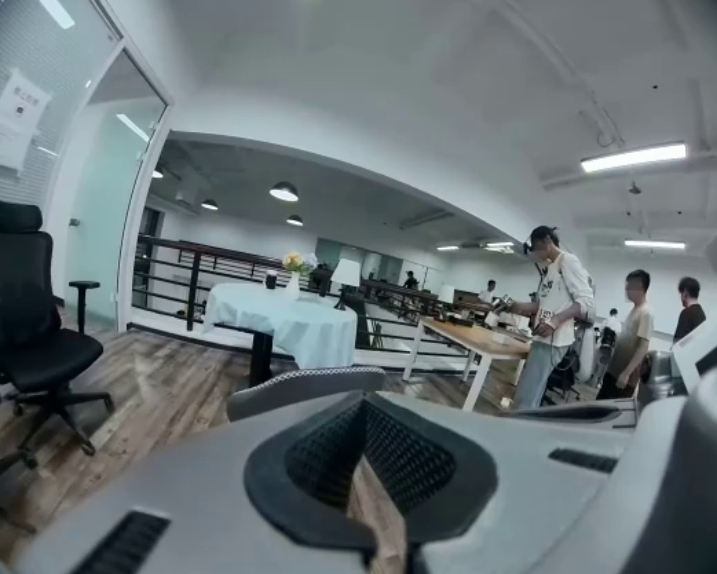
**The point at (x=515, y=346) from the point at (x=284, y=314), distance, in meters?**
about 1.80 m

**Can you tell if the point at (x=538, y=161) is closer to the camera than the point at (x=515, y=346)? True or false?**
false

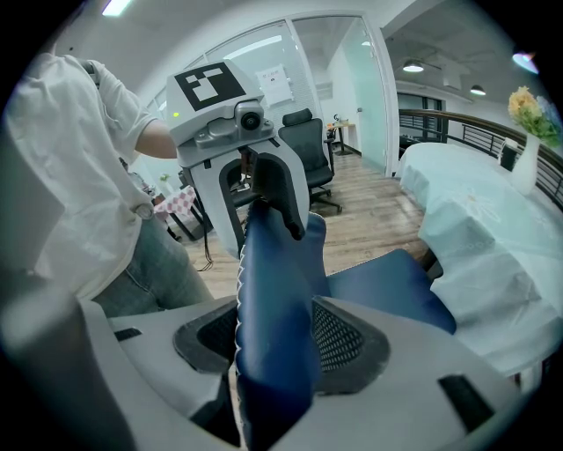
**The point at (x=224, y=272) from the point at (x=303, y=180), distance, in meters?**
about 1.41 m

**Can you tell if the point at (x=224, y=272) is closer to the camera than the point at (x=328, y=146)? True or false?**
false

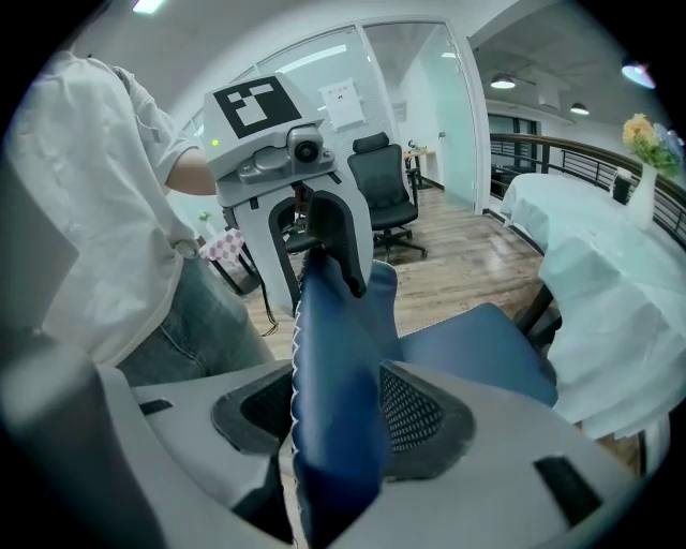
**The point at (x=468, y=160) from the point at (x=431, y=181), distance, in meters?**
about 1.72 m

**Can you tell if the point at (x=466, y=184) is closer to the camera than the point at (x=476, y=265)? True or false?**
false

